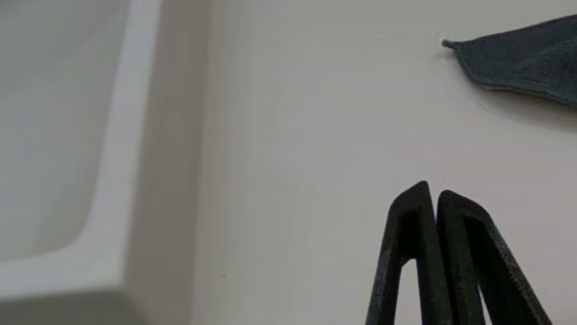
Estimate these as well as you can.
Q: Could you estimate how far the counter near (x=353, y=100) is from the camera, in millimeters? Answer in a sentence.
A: The range from the camera to the counter near (x=353, y=100) is 324 mm.
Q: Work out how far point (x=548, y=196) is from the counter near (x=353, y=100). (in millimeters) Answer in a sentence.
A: The vector from point (x=548, y=196) to the counter near (x=353, y=100) has a length of 108 mm.
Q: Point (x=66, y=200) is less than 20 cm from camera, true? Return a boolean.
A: False
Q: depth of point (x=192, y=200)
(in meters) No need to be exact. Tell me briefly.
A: The camera sees point (x=192, y=200) at a depth of 0.29 m.
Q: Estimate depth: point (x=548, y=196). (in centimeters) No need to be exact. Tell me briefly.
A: Measured from the camera, point (x=548, y=196) is 27 cm away.
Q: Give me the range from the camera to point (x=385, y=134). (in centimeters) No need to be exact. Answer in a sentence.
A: From the viewpoint of this photo, point (x=385, y=134) is 31 cm away.
